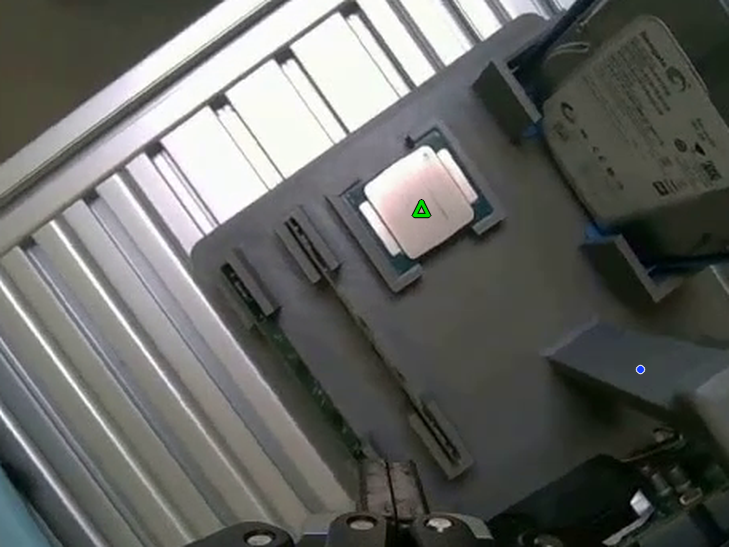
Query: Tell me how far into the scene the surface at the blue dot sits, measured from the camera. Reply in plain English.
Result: Approximately 22.9 cm.
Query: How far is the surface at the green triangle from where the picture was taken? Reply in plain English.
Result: 29.5 cm from the camera.
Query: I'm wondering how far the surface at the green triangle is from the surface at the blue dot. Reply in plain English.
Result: It's about 11.8 cm.
